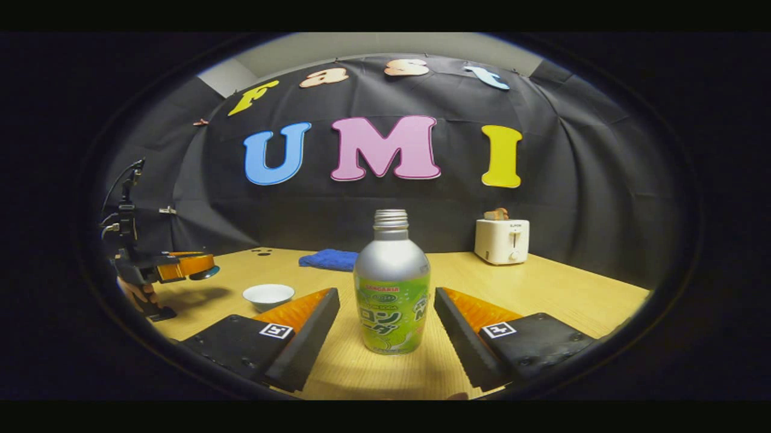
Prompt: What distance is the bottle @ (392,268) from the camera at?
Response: Approximately 14.3 cm.

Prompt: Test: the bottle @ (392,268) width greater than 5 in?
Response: No.

